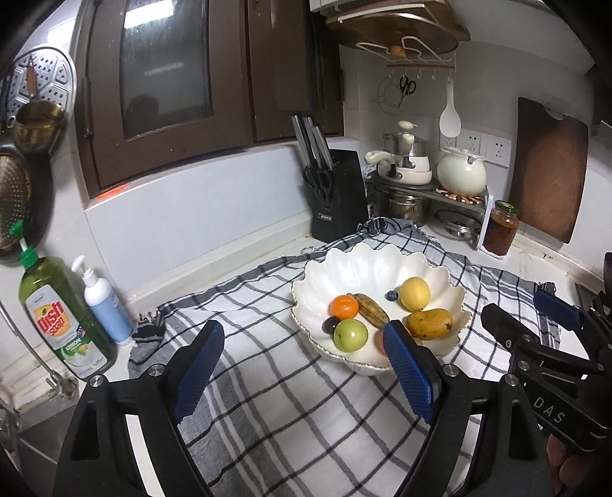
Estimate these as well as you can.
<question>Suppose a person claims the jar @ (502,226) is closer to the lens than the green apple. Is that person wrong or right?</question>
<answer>Wrong</answer>
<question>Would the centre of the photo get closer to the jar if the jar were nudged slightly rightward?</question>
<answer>No</answer>
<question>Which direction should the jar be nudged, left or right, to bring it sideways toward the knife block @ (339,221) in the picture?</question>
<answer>Left</answer>
